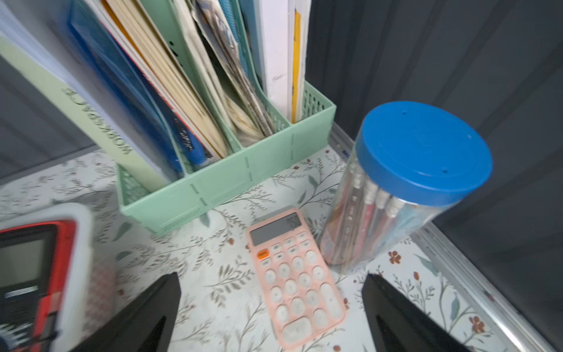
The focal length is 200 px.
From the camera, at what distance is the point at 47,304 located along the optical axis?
176 mm

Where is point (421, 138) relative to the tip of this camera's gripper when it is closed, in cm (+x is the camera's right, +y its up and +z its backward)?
(9.0, 7.0, -2.4)

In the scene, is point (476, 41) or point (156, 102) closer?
point (476, 41)

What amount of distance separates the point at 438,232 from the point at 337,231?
224 mm

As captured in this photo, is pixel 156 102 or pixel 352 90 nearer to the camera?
pixel 156 102

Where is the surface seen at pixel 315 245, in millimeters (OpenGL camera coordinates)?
(61, -97, -282)

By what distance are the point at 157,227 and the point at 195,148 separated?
0.462 ft

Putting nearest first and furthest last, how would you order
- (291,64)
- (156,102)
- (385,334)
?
1. (385,334)
2. (156,102)
3. (291,64)

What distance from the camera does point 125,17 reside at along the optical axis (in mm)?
191

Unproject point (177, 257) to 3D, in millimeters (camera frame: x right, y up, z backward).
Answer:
(-143, -119, -296)

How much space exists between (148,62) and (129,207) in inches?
6.34

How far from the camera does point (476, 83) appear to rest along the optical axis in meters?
0.223

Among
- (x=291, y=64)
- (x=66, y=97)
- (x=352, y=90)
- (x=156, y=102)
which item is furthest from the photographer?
(x=352, y=90)

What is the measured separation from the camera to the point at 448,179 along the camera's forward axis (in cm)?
10.3

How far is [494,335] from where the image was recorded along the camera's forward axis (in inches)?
8.99

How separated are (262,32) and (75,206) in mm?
309

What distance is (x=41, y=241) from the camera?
7.95 inches

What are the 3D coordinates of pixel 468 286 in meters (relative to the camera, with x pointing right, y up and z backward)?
(0.257, -0.139, -0.259)

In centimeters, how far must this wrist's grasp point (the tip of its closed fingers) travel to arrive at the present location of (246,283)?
20.1

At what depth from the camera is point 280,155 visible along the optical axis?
0.335 metres

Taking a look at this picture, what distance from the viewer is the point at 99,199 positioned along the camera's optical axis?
0.365 meters

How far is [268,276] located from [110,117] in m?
0.254

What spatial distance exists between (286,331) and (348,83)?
0.397 meters

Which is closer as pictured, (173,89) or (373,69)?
(173,89)

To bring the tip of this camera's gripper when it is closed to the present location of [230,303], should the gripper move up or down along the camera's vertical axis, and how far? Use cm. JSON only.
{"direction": "down", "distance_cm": 10.9}

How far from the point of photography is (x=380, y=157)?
0.373ft

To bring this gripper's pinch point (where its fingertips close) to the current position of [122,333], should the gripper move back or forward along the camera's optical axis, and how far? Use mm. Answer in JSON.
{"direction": "back", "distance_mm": 29}
